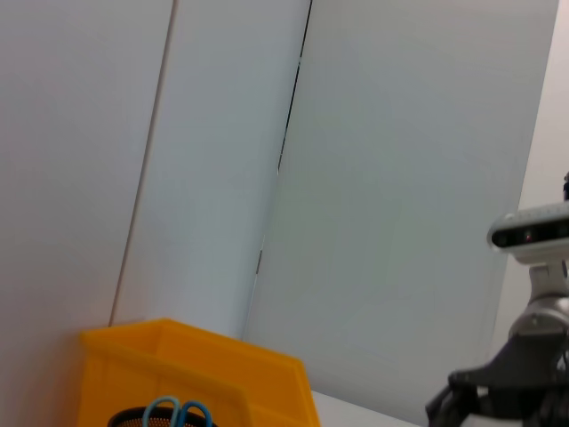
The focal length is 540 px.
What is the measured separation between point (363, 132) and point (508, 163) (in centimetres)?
22.7

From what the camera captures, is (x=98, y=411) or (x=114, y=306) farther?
(x=114, y=306)

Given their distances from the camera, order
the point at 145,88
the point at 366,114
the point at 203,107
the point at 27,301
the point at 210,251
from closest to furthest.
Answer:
the point at 27,301 → the point at 145,88 → the point at 203,107 → the point at 210,251 → the point at 366,114

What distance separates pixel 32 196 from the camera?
45.8cm

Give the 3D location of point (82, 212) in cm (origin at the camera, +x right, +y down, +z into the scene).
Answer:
(-18.5, -0.3, 51.4)

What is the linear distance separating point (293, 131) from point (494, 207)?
34.8cm

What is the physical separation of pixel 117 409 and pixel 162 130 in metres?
0.292

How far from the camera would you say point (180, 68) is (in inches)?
24.02

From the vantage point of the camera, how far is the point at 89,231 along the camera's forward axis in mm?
528

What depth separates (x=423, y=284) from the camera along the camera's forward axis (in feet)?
2.845

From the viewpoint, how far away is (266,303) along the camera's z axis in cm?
95.1

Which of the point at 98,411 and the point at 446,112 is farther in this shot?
the point at 446,112

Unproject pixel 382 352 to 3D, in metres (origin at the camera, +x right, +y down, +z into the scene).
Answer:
(0.169, 0.222, 0.884)

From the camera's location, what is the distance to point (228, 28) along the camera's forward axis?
27.19 inches

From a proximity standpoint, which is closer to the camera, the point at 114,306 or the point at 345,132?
the point at 114,306

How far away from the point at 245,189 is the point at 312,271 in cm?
19.5

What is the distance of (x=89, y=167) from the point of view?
1.675 feet

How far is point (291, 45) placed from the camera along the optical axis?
0.885m

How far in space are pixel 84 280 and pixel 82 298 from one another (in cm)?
1.9

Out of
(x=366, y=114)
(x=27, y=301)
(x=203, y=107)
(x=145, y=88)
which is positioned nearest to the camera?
(x=27, y=301)

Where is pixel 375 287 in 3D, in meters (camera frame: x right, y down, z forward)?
(0.160, 0.118, 0.891)

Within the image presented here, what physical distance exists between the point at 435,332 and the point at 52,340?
57.9cm

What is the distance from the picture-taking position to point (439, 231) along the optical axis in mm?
861
